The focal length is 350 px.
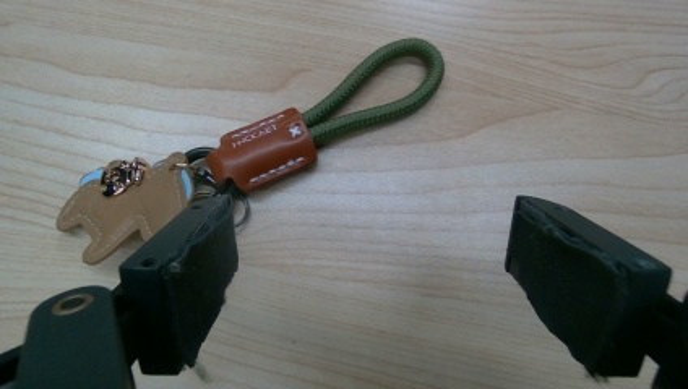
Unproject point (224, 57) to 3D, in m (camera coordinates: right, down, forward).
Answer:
(-0.052, -0.060, 0.154)

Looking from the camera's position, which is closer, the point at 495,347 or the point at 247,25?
the point at 495,347

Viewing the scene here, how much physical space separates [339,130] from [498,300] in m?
0.088

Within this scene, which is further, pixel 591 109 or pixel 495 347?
pixel 591 109

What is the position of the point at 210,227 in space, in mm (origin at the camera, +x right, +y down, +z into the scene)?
(-30, 8, 79)

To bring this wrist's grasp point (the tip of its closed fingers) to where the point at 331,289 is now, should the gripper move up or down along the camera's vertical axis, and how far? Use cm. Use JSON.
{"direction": "down", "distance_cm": 2.9}

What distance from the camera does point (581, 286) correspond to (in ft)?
0.226

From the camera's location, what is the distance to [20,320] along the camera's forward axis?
12.7 centimetres

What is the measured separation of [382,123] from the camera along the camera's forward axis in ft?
0.481

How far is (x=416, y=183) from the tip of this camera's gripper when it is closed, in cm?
3.6

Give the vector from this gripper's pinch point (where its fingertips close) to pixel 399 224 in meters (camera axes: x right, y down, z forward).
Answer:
(0.013, 0.005, 0.024)

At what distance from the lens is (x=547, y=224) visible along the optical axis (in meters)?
0.079

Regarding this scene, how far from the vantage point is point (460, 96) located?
150mm

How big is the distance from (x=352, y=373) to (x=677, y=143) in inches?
6.35

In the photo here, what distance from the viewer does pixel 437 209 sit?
0.453ft

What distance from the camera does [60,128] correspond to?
5.71 inches

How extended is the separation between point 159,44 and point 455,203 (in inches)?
5.69

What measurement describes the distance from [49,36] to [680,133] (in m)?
0.276

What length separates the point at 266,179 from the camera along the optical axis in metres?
0.131

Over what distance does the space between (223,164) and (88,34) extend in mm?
97

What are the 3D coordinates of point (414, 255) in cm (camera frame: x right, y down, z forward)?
(2.7, 2.3, 13.3)

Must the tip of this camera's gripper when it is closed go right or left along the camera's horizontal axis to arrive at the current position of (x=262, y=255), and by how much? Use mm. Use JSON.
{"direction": "left", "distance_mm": 39}

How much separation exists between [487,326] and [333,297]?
0.057 metres

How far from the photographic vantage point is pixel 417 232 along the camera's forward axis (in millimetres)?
136
